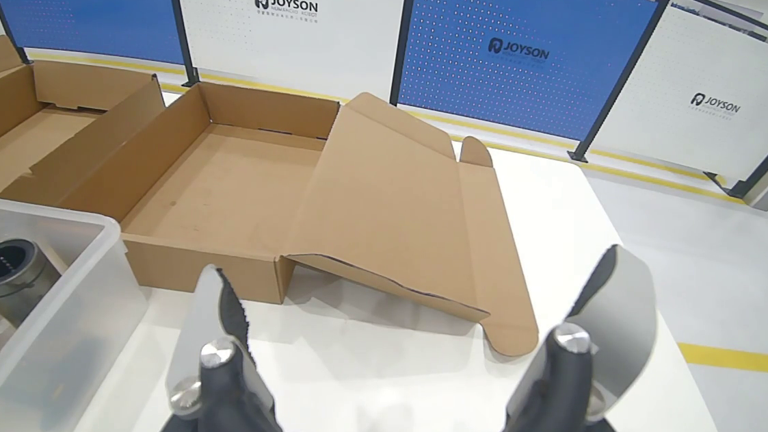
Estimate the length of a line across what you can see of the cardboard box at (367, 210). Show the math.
Physical size ≈ 47.7 cm
Edge pixels: (104, 160), (512, 238)
Apparent size = sqrt((512 - 104)^2 + (238 - 160)^2) = 415 px
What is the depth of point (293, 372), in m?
0.273
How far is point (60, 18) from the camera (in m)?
2.068
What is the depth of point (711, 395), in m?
1.176
